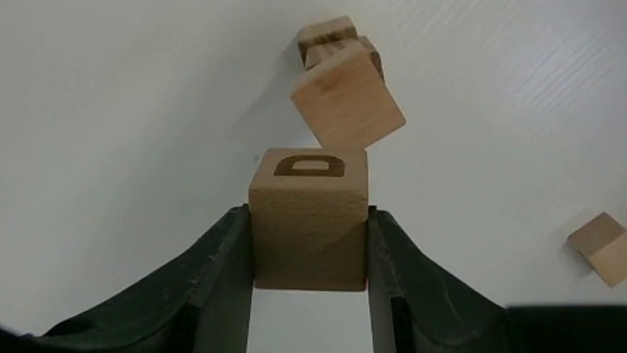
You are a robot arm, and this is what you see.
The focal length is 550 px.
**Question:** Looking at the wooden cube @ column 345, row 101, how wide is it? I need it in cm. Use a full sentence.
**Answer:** The real-world width of the wooden cube @ column 345, row 101 is close to 3.0 cm.

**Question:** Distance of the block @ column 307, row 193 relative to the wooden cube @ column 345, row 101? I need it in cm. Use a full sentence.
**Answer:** The Euclidean distance from the wooden cube @ column 345, row 101 to the block @ column 307, row 193 measures 5.8 cm.

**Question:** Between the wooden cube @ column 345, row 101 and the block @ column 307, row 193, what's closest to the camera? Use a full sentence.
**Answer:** From the camera's viewpoint, the closer of the wooden cube @ column 345, row 101 and the block @ column 307, row 193 is the block.

